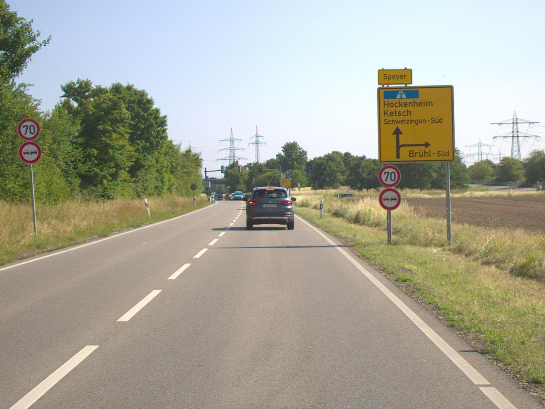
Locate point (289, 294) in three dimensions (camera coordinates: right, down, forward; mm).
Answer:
(233, 1254, 16360)

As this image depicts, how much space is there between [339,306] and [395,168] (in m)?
16.4

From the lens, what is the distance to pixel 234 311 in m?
14.2

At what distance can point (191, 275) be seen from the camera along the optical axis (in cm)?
1993

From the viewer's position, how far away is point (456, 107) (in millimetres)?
30556

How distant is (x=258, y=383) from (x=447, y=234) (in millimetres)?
25807

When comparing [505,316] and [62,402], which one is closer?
[62,402]

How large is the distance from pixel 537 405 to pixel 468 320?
15.5ft

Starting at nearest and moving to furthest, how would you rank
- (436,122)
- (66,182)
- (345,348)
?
1. (345,348)
2. (436,122)
3. (66,182)

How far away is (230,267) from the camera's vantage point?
21.8m

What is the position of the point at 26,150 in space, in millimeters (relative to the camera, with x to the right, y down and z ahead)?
(-7680, -1675, 36470)

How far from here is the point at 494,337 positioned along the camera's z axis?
11753mm

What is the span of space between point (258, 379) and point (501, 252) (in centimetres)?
1557

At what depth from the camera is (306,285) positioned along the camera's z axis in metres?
17.8

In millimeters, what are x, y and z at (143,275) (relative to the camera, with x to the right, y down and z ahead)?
(-2174, 1191, 19739)

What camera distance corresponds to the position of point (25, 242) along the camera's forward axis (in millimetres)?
28820

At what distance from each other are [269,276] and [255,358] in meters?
9.28

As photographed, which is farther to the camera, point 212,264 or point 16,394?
point 212,264

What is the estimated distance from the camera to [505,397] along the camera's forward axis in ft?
27.6

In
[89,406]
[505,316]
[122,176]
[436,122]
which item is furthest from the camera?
[122,176]

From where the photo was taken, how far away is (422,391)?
866cm

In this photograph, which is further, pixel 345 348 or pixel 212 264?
pixel 212 264

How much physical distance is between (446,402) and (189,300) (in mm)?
7652
